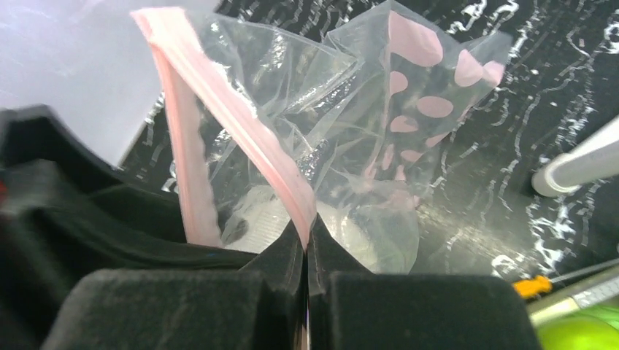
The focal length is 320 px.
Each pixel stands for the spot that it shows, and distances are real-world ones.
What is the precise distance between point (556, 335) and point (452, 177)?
0.642ft

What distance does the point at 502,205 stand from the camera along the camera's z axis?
0.380 m

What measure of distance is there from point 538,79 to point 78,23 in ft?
2.006

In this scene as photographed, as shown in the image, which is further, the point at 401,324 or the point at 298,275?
the point at 298,275

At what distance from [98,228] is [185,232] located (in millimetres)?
72

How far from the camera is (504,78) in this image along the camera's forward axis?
410 millimetres

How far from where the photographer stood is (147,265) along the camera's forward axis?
4.25 inches

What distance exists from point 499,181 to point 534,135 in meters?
0.071

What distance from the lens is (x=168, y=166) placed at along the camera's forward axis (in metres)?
0.511

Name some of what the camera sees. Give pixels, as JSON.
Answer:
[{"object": "zip-top bag", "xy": [365, 146]}]

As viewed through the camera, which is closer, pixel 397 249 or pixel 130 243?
pixel 130 243

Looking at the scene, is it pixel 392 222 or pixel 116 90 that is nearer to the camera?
pixel 392 222

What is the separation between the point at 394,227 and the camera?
0.392 metres

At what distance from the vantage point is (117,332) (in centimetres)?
3.0

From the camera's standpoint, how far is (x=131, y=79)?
0.524 meters

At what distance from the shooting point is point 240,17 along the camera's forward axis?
537mm

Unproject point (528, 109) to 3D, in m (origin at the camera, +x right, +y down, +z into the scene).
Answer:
(0.275, -0.088, 0.395)

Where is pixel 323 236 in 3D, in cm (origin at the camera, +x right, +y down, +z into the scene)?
(0.5, 2.0, 10.9)
